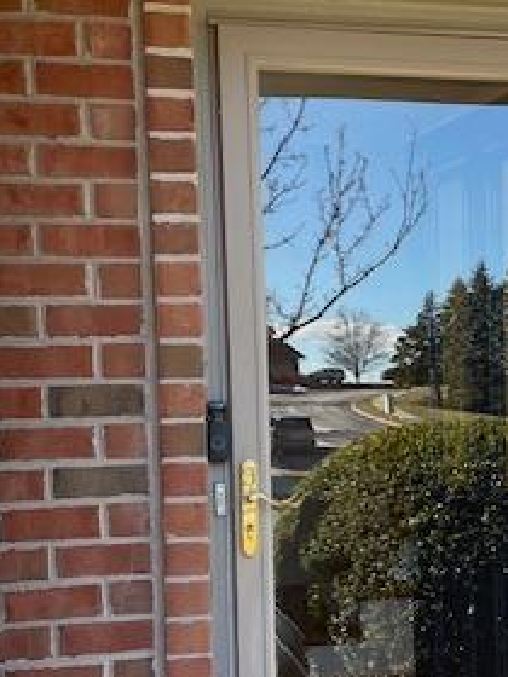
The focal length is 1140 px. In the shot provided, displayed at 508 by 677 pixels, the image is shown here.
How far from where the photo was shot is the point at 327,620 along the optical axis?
2511mm

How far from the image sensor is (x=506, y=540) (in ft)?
8.53

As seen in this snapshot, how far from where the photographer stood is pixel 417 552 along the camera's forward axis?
2.57 m

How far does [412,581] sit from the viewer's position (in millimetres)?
2566

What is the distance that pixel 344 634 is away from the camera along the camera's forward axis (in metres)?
2.52

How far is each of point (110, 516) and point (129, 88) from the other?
2.79 feet

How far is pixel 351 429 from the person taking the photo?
8.32 ft

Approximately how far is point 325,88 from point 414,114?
8.2 inches

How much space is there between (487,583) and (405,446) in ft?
1.26

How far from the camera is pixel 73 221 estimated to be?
2339 mm

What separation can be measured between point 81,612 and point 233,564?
33 centimetres

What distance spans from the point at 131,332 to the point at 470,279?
0.80m

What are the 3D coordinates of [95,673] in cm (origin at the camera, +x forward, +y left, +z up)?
(228, 32, -67)

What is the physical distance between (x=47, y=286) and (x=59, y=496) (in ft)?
1.36

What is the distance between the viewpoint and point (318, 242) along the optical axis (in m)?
2.54

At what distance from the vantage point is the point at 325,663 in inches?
98.3

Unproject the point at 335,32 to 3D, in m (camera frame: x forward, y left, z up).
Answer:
(2.53, -0.18, 0.65)

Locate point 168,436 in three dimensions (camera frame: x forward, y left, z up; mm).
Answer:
(2301, 169, -197)
